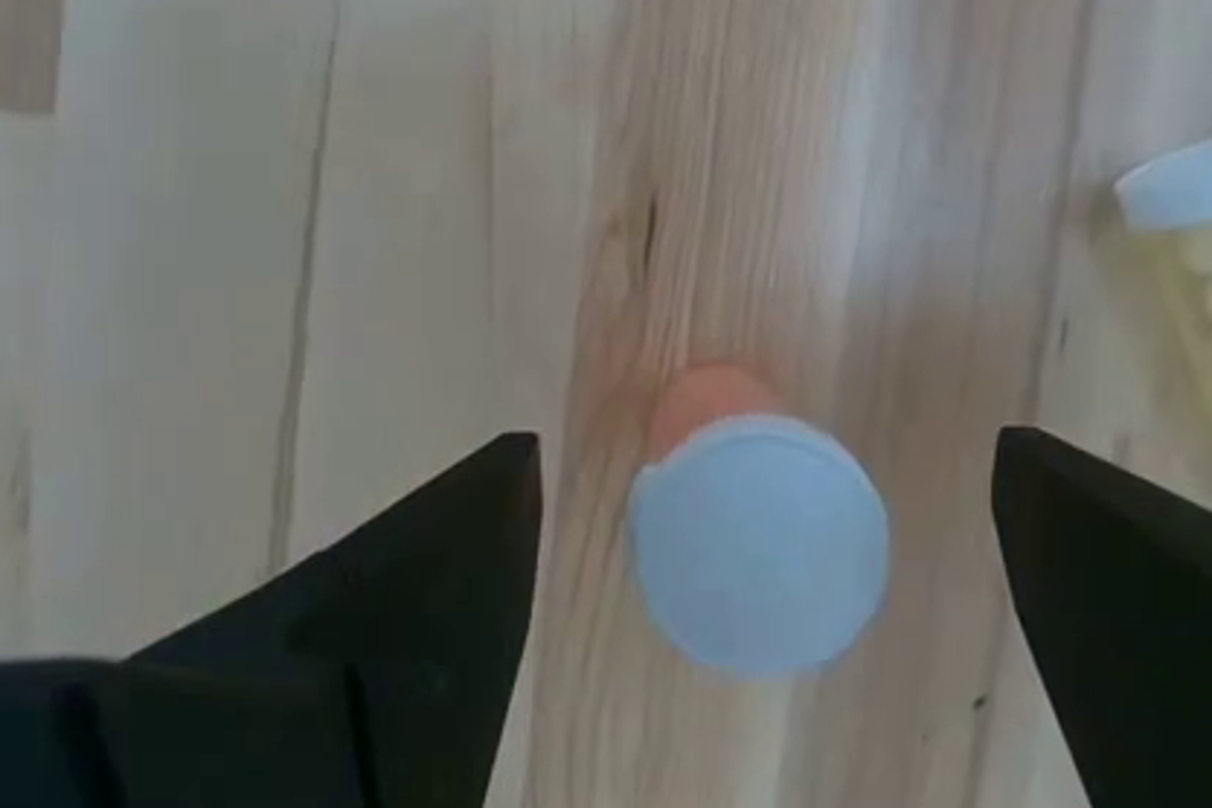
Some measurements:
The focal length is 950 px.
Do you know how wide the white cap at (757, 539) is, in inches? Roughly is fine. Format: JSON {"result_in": 1}
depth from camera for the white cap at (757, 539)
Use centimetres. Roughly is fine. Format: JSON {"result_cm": 10}
